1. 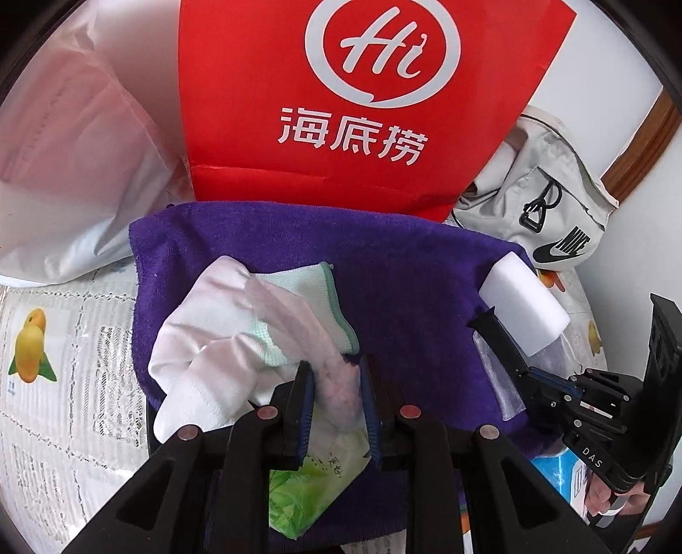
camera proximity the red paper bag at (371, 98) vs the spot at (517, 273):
red paper bag at (371, 98)
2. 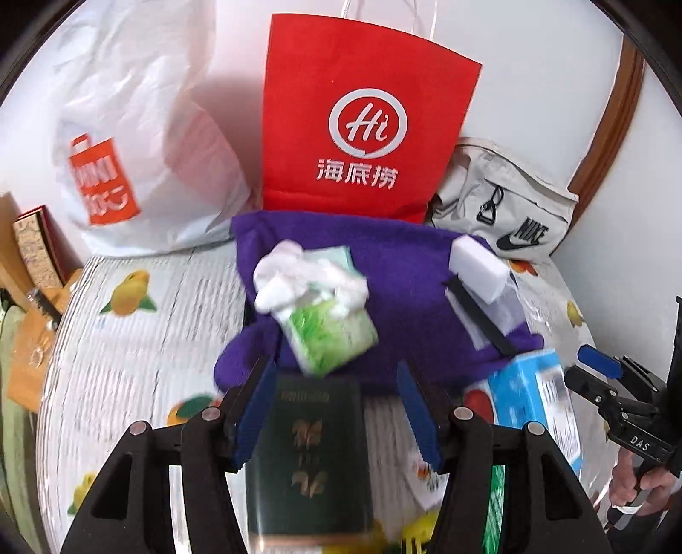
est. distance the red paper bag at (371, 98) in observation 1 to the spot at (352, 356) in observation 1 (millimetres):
162
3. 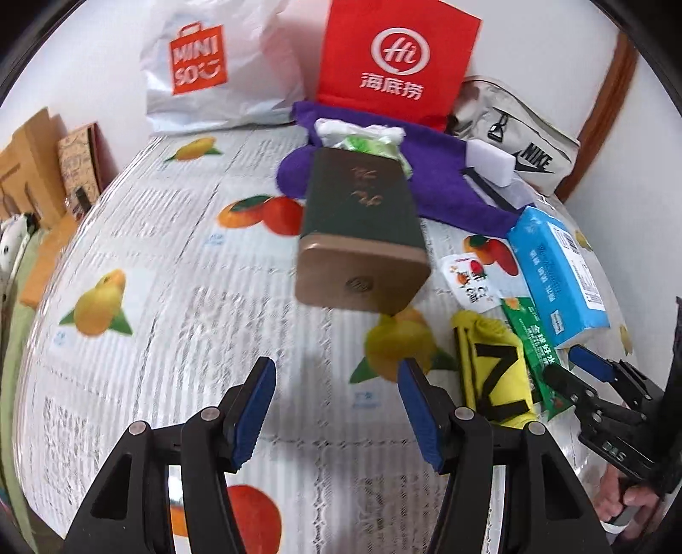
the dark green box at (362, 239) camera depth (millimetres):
142
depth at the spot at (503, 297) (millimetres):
226
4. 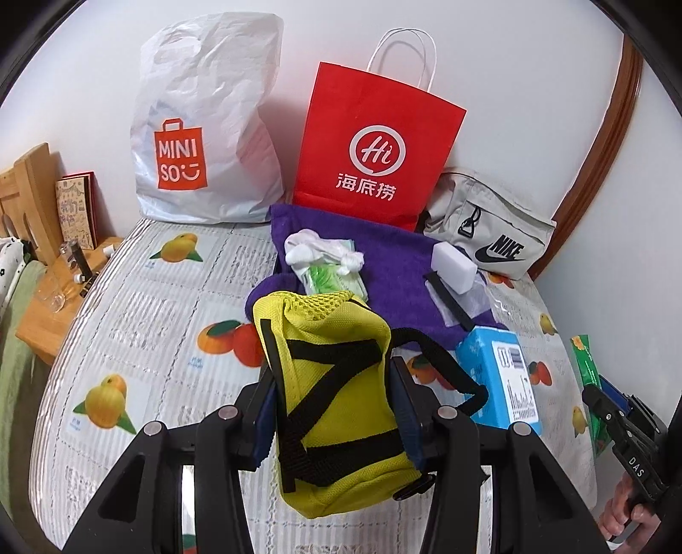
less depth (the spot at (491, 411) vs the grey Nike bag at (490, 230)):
spot at (491, 411)
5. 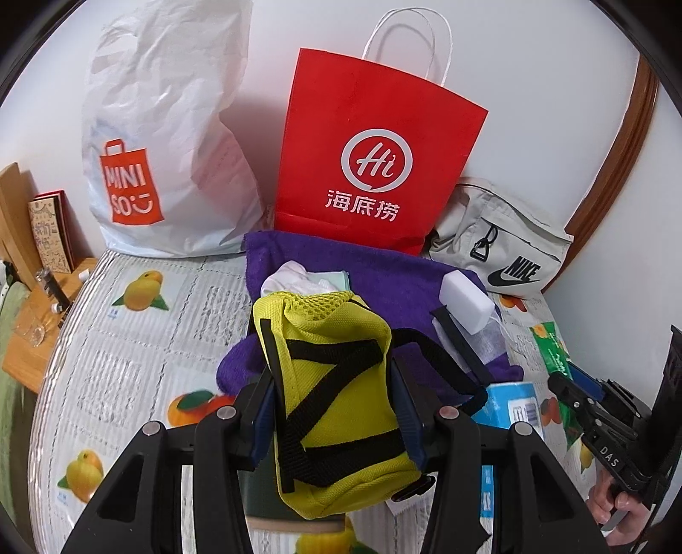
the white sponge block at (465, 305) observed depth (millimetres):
321
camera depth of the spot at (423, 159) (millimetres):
273
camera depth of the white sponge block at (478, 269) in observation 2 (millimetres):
287
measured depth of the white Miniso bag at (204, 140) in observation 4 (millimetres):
247
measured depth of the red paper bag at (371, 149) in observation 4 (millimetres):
347
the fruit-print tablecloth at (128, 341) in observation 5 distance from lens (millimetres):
222
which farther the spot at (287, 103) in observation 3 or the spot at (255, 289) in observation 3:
spot at (287, 103) in observation 3
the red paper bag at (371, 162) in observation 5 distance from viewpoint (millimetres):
280
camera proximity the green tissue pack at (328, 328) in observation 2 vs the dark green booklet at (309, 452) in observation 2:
dark green booklet
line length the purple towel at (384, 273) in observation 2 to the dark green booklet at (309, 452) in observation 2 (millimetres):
230
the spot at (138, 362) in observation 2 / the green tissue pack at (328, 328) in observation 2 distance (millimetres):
193
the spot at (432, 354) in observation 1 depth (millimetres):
186
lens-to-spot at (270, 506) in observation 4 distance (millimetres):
171
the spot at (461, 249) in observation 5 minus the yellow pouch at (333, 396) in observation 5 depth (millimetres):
284
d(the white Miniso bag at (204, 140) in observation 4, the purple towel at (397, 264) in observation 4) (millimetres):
343
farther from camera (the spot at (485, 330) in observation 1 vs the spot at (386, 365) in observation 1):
spot at (485, 330) in observation 1
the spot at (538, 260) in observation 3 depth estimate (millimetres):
224
